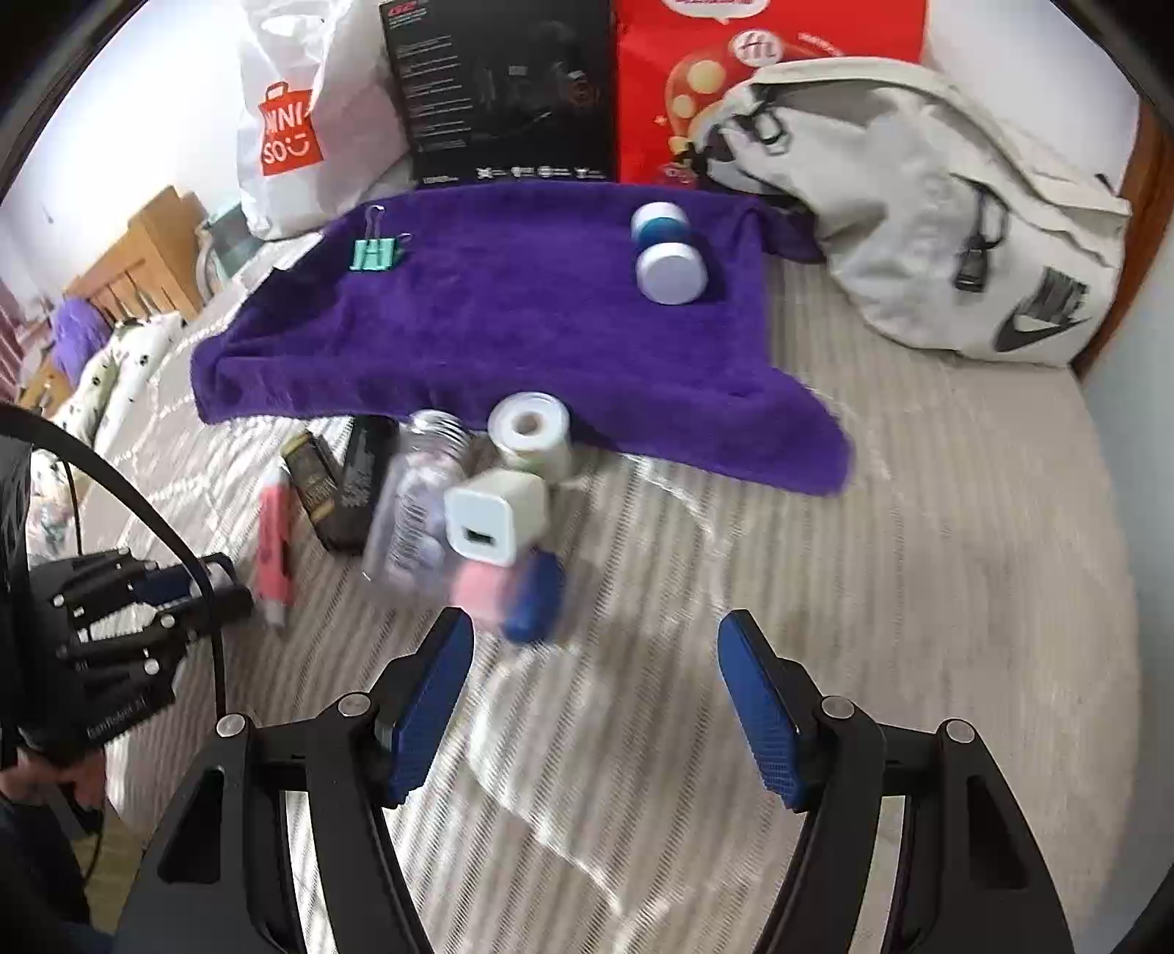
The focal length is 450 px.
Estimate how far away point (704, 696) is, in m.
0.148
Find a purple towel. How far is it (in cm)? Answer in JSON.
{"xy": [511, 289], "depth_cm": 25.7}
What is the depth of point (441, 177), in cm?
35.1
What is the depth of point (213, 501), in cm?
20.1
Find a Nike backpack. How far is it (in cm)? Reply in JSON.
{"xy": [923, 223], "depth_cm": 15.9}
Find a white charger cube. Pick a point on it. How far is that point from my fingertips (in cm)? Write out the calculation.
Where the fingertips would meet: at (600, 622), depth ~ 12.9 cm
White charger cube: at (495, 514), depth ~ 15.1 cm
Forward = object depth - fingertip depth = 15.1 - 12.9 = 2.2 cm
Right of the fingertips ~ -3.5 cm
Down from the fingertips ~ -3.1 cm
Distance = sqrt(forward**2 + right**2 + down**2) = sqrt(2.2**2 + (-3.5)**2 + (-3.1)**2) = 5.2 cm
